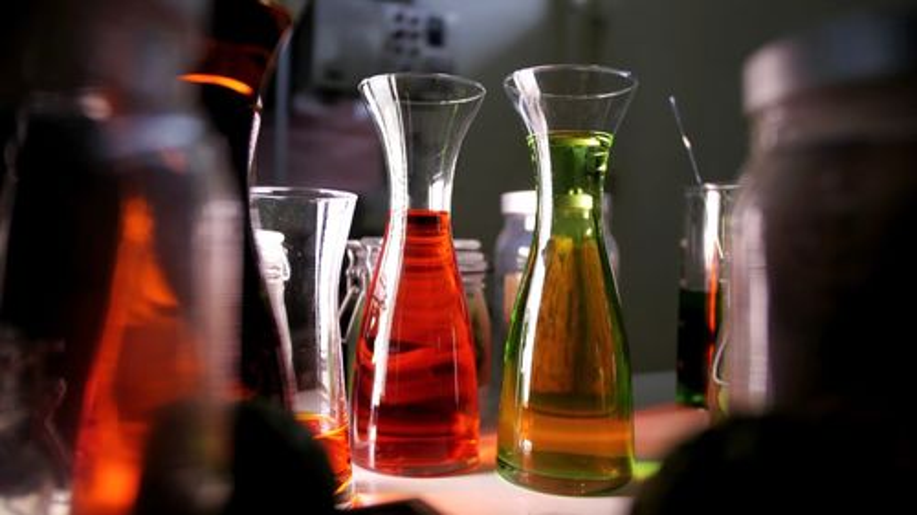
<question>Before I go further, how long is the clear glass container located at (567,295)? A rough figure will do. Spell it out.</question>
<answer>twenty-six centimetres</answer>
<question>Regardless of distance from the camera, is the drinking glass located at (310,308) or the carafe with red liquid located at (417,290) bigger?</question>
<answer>the carafe with red liquid</answer>
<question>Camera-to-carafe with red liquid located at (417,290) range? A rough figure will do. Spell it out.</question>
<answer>sixty-five centimetres</answer>
